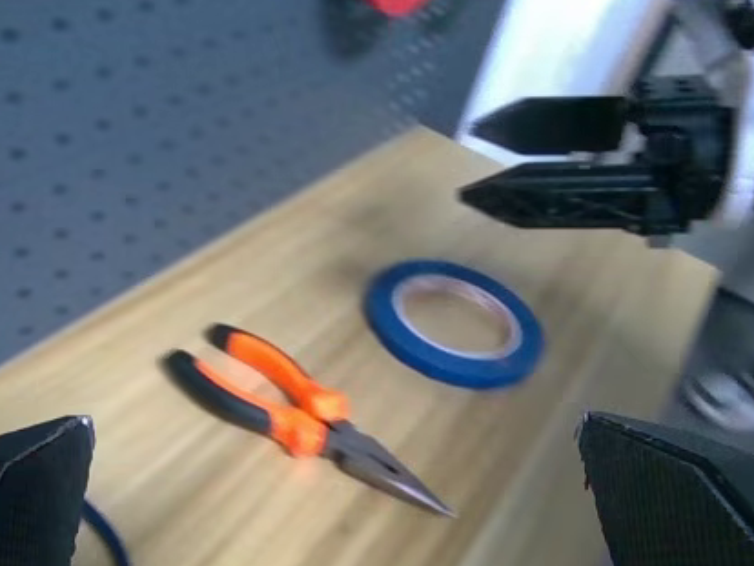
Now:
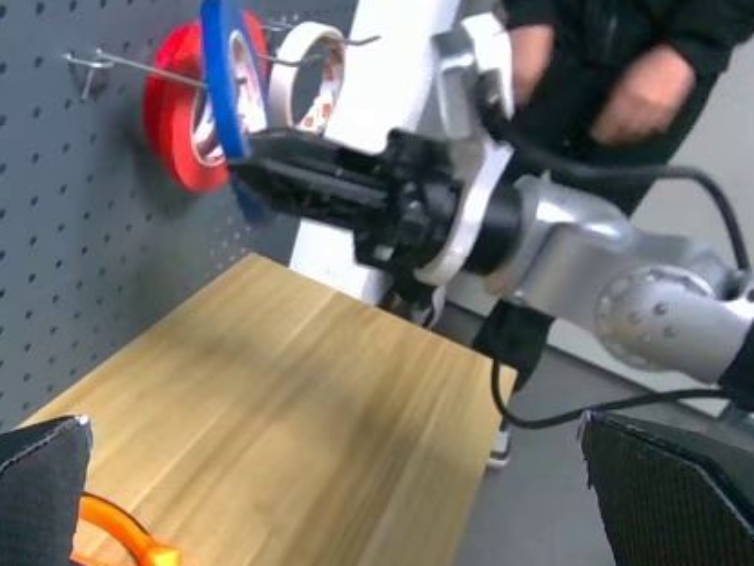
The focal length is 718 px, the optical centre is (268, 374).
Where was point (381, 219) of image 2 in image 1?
moved
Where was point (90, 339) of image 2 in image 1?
[251, 183]
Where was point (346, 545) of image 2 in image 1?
[524, 419]
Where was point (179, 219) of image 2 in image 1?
[354, 61]
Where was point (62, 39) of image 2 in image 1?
out of view
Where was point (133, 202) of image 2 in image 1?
[312, 26]
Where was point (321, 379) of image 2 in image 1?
[494, 254]
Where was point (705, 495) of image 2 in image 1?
on the gripper
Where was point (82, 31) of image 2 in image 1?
out of view
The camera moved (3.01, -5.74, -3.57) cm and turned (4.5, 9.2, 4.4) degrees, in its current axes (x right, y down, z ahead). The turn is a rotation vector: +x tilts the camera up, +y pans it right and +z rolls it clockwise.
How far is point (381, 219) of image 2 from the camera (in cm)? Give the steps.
In image 1: it moved, so can't triangulate
Depth ~ 34.8 cm
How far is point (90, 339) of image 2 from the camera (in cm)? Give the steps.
In image 1: (251, 183)
Lens distortion: small
Without the rotation = (251, 183) rotated by (-4.5, -9.2, -4.4) degrees = (123, 246)
Parallax in y = 246 - 339 = -93 px
Pixels from centre = 246 - 374 = -128 px
Depth = (focal length * move down - pixels from centre * move ahead) / parallax = (718 * (-5.74) - (-128) * (-3.57)) / (-93) = (-4121.32 - 456.96) / (-93) = -4578.28 / (-93) = 49.2 cm
